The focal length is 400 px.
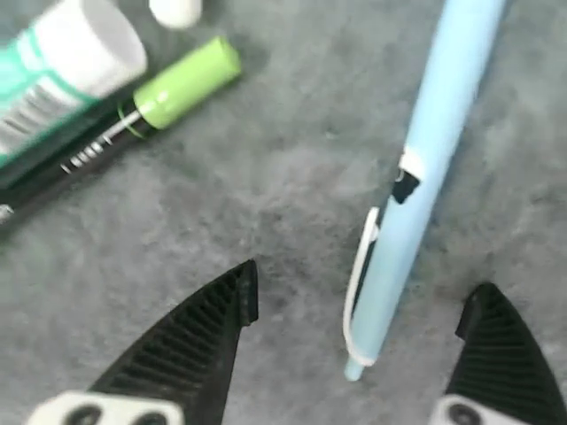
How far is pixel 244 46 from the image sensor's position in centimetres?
9.6

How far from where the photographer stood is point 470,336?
0.314ft

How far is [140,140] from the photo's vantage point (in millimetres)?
101

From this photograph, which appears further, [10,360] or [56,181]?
[10,360]

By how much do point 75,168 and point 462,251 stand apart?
4.23 inches

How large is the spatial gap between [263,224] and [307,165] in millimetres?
23

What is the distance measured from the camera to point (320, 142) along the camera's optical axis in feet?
0.343

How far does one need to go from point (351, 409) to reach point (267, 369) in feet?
0.117

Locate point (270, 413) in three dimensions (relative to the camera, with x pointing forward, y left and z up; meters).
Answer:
(0.155, 0.008, -0.077)

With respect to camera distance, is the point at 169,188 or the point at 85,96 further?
the point at 169,188

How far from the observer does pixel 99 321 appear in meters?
0.140

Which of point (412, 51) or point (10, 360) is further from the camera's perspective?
point (10, 360)

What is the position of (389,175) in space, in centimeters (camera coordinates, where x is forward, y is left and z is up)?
(10.7, -2.6, 1.0)

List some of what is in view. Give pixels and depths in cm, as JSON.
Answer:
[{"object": "light blue pen", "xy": [426, 176], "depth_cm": 9.9}, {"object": "glue stick", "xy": [63, 63], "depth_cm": 8.4}]

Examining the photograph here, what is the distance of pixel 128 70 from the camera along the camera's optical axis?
0.293ft

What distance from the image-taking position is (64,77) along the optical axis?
0.085 meters

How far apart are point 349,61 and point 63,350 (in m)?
0.142

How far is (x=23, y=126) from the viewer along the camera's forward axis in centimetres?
9.2
